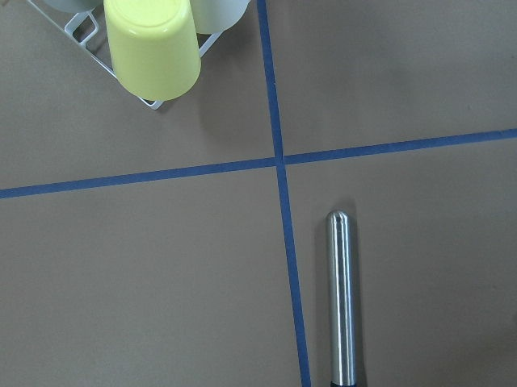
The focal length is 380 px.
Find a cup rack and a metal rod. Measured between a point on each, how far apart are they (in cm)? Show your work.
Cup rack: pixel (70, 26), depth ≈ 40.7 cm
Metal rod: pixel (338, 223), depth ≈ 38.4 cm
Offset across the image ≈ 35.6 cm
Depth offset = 40.7 - 38.4 = 2.3 cm
Total distance = sqrt(offset across the image^2 + depth offset^2) = sqrt(35.6^2 + 2.3^2) = 35.7 cm
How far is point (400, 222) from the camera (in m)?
0.397
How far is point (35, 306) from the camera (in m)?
0.410
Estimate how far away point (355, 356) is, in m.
0.383
